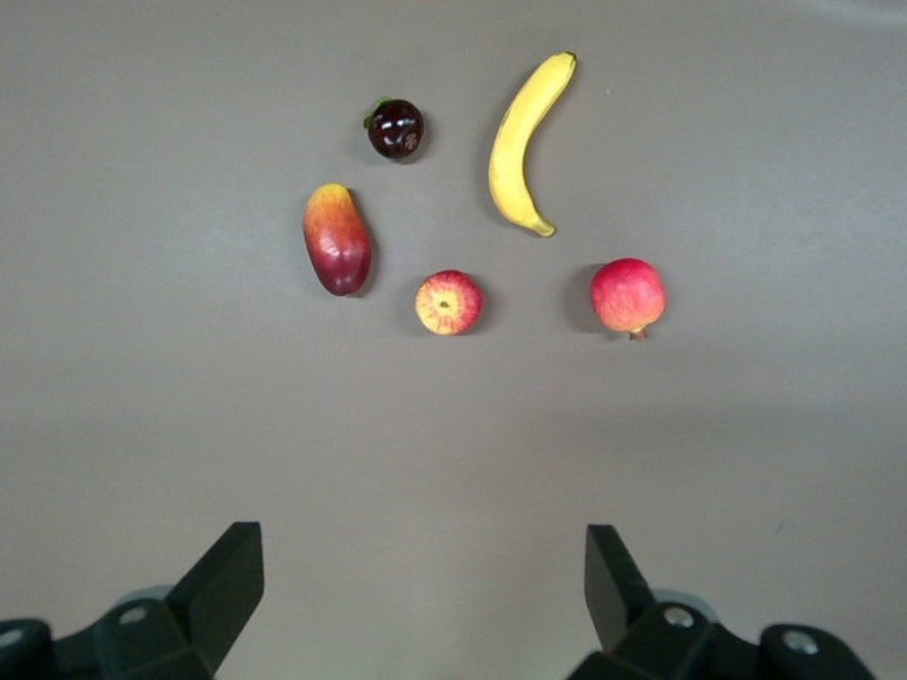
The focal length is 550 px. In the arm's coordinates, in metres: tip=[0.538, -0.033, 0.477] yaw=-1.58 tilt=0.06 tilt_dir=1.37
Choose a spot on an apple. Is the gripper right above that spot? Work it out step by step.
Apple: pixel (448, 298)
Spot straight below the gripper: (475, 367)
Gap right in the image ~ -0.026 m
Gap up in the image ~ 0.081 m
Image right, in the arm's axes = (cos(yaw), sin(yaw)) = (cos(-1.58), sin(-1.58)) = (-0.009, -1.000)
Image up, in the arm's axes = (-sin(yaw), cos(yaw)) = (1.000, -0.009)
Move = gap right * image right + gap up * image up = -0.026 * (-0.009, -1.000) + 0.081 * (1.000, -0.009) = (0.081, 0.025) m
New position = tip + move = (0.538, -0.033) + (0.081, 0.025) = (0.619, -0.008) m
Distance to move = sqrt(0.081**2 + 0.025**2) = 0.085 m
Lined up (within 0.02 m)? 0.085 >= 0.02, so no
